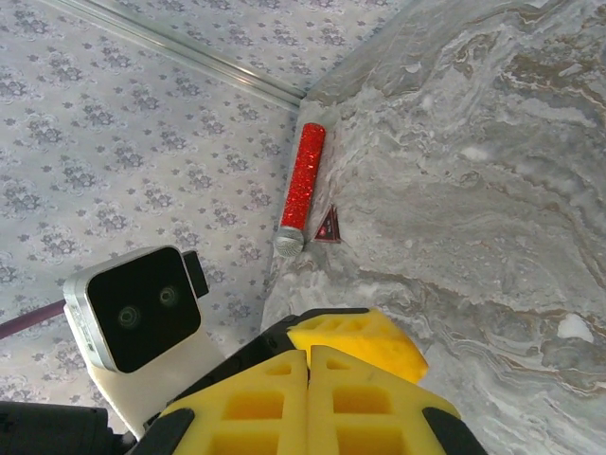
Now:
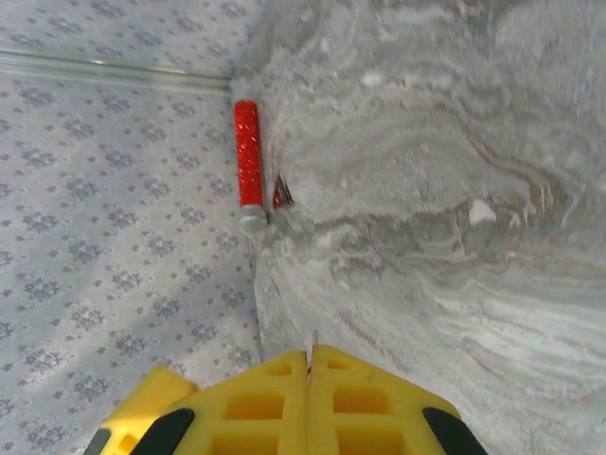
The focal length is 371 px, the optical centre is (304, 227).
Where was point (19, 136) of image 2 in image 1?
[87, 89]
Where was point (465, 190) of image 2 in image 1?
[560, 299]
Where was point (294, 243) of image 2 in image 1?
[328, 280]
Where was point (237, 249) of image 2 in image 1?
[256, 263]
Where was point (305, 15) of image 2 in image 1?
[412, 67]
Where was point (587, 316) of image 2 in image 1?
out of view
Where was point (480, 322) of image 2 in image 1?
[542, 441]
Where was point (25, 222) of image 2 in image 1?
[64, 173]
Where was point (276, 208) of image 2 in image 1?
[318, 238]
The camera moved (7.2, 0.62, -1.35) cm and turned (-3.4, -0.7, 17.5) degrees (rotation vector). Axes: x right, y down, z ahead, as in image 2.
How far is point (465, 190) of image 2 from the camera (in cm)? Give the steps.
Match in image 1: (560, 299)
Lens distortion: small
Corrected for the turn = (560, 299) rotated by (3.4, 0.7, -17.5) degrees = (572, 196)
Parallax in x = 572 - 465 = 107 px
Pixels from centre = 572 - 304 = 268 px
Depth = (focal length · move right - pixels from centre · move ahead) / parallax = (371 · 7.2 - 268 · (-1.35)) / 107 = (2671.2 - (-361.8)) / 107 = 3033 / 107 = 28.3 cm
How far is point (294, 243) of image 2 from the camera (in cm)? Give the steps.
Match in image 1: (328, 280)
Lens distortion: small
Corrected for the turn = (328, 280) rotated by (3.4, 0.7, -17.5) degrees = (344, 248)
Parallax in x = 344 - 294 = 50 px
Pixels from centre = 344 - 304 = 40 px
Depth = (focal length · move right - pixels from centre · move ahead) / parallax = (371 · 7.2 - 40 · (-1.35)) / 50 = (2671.2 - (-54)) / 50 = 2725.2 / 50 = 54.5 cm
